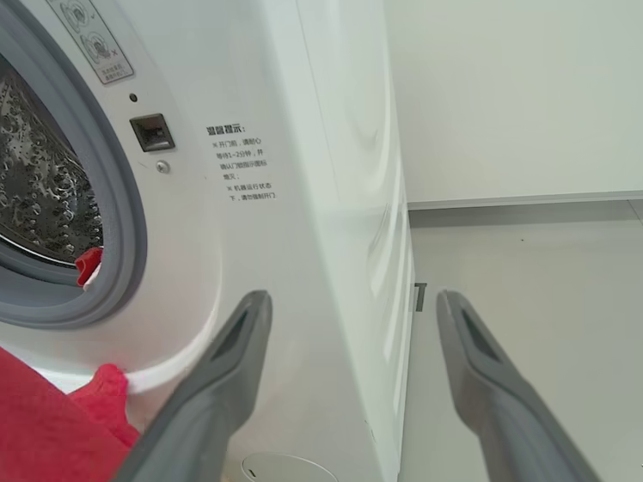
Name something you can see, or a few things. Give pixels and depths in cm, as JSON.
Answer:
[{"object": "white partition panel", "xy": [560, 76], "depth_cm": 75.1}]

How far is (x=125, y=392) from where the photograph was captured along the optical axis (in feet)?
1.319

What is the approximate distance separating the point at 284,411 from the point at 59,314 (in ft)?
0.742

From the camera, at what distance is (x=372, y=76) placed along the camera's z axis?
1.547 feet

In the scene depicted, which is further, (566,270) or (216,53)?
(566,270)

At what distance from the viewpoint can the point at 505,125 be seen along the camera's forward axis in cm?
81.3

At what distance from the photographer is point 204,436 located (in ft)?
0.222

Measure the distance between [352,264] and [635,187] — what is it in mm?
771

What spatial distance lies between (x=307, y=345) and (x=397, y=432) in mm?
261

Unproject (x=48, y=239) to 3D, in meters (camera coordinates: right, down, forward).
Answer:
(-0.299, -0.002, 0.466)

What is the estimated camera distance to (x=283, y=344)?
32.4 centimetres

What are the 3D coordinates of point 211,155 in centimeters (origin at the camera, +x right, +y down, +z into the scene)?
(-6.3, -4.8, 24.7)

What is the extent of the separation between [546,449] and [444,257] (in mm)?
870

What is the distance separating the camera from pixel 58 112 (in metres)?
0.272

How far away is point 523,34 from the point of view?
2.400 feet

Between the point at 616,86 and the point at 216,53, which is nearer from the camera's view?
the point at 216,53

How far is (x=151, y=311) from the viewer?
0.364m

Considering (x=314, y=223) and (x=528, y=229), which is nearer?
(x=314, y=223)
